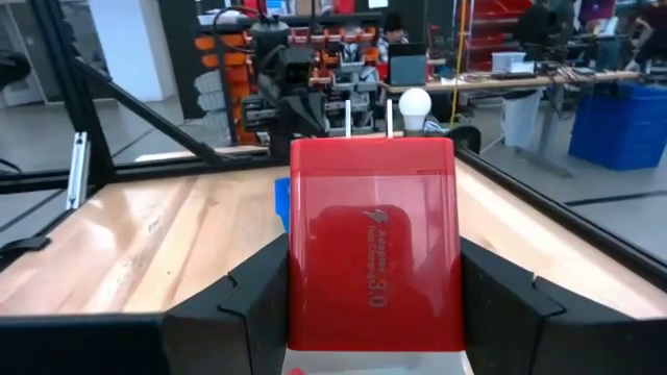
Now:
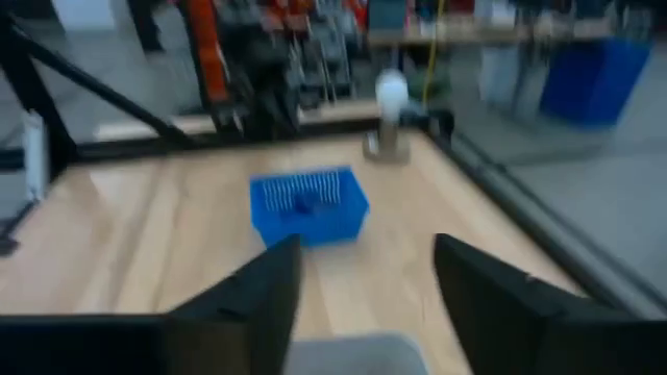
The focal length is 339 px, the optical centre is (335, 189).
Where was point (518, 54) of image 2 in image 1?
[541, 102]
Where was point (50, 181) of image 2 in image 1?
[87, 195]
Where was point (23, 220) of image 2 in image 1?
[58, 223]
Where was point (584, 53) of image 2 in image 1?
[609, 98]
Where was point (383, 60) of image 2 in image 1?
hidden
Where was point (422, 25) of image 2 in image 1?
[443, 79]
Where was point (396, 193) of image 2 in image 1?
hidden
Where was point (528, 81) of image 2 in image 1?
[555, 127]
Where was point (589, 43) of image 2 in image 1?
[613, 88]
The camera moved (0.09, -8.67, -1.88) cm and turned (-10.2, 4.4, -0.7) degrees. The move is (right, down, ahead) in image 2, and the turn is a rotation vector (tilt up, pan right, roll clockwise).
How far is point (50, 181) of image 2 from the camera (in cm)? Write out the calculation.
In image 1: (87, 195)
Lens distortion: small
With the camera's turn undone = (87, 195) rotated by (10.2, -4.4, 0.7) degrees = (41, 129)
Parallax in y = 129 − 181 = -52 px
Pixels from centre = 129 − 189 = -60 px
Depth = (focal length × move down − pixels from centre × move ahead) ÷ parallax = (339 × (-8.67) − (-60) × (-1.88)) ÷ (-52) = (-2939.13 − 112.8) ÷ (-52) = -3051.93 ÷ (-52) = 58.7 cm
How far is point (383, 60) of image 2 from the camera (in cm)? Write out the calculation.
In image 1: hidden, so can't triangulate
Estimated depth ≈ 264.7 cm
